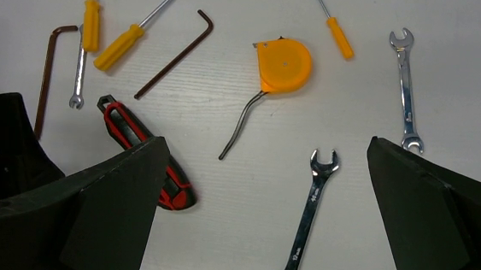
Estimate how far the silver wrench located at column 307, row 231 sits to the left or right of the gripper tips. Use a full sentence.
=> I need to move sideways to line up with the silver wrench located at column 307, row 231, and the move is 4 cm to the right.
How far in front of the tool tip does the silver wrench located at column 307, row 231 sit along the gripper's axis, ignoring sideways offset? Use a full sentence.
=> Depth-wise, along the approach, the silver wrench located at column 307, row 231 lies in front of the fingers by 3 cm.
